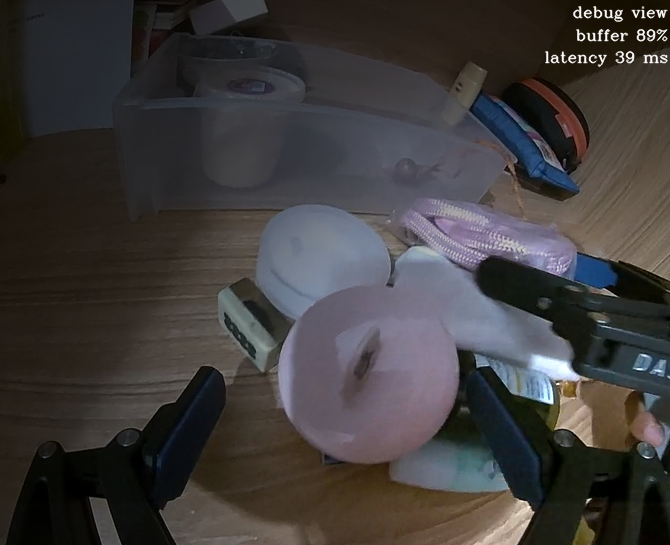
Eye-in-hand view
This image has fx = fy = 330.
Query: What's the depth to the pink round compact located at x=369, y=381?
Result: 8.8 cm from the camera.
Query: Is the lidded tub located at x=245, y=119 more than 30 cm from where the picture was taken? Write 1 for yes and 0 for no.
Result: 0
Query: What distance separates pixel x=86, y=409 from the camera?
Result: About 9.9 cm from the camera.
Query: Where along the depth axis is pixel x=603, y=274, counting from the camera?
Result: I'd say 14.9 cm.
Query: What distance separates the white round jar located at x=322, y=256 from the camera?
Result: The depth is 14.9 cm.
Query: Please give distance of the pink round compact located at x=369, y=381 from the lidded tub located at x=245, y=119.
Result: Best guess: 12.9 cm.
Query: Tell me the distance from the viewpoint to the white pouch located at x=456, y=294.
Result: Roughly 14.1 cm from the viewpoint.
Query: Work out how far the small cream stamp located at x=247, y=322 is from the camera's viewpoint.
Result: Roughly 12.4 cm.
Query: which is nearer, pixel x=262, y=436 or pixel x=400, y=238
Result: Going with pixel x=262, y=436.
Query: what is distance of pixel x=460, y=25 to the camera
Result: Somewhere near 32.5 cm.
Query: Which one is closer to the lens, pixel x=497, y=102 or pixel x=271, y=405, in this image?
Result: Pixel x=271, y=405 is closer to the camera.
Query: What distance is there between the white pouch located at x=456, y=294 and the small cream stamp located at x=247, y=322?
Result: ~9.2 cm
